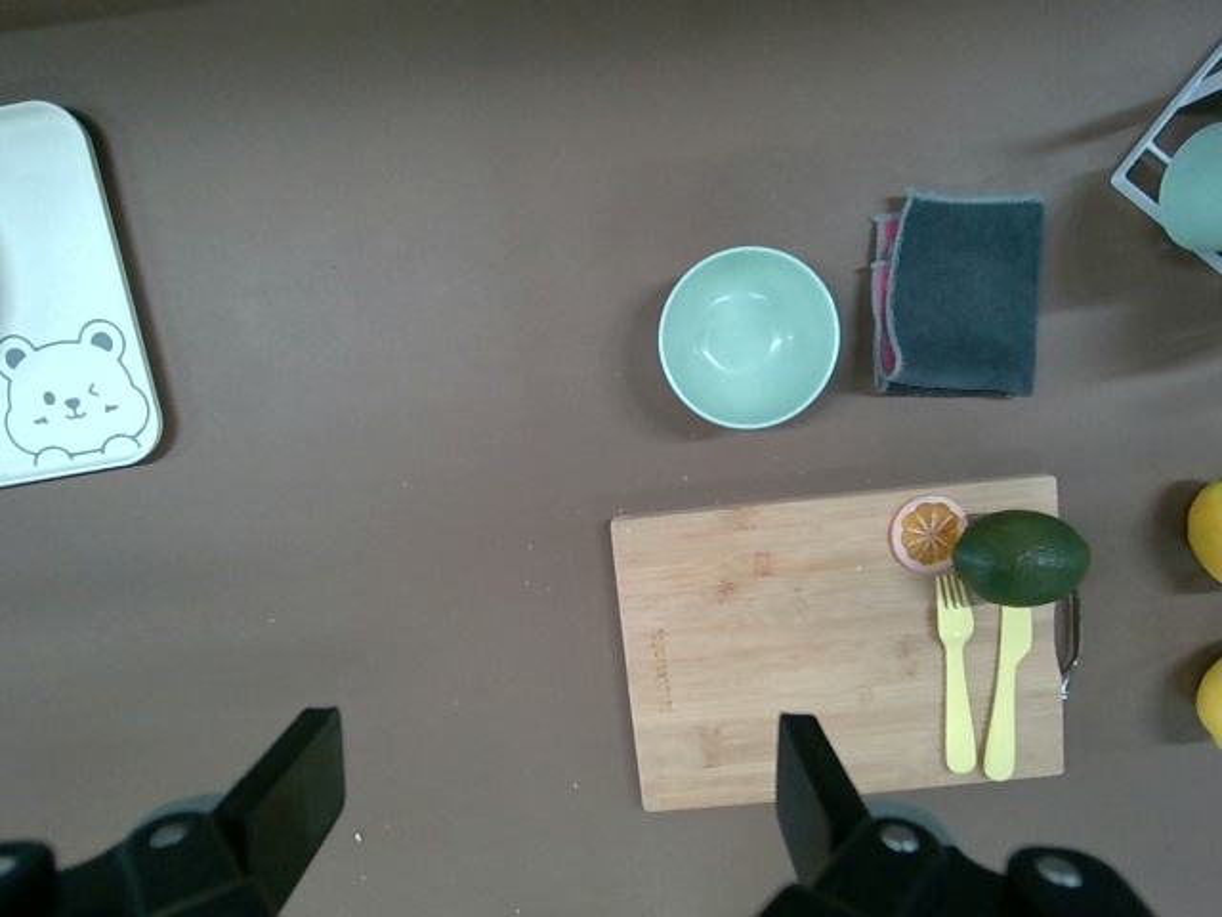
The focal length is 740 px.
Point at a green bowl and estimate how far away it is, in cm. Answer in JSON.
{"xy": [749, 333], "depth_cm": 53.0}
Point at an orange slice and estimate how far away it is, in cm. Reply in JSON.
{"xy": [927, 526], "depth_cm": 54.1}
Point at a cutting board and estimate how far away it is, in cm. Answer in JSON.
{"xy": [760, 610], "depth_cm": 55.9}
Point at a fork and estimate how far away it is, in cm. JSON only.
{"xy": [957, 621], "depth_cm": 54.8}
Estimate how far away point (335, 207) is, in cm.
54.5
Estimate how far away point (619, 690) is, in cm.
58.6
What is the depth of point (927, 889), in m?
0.094
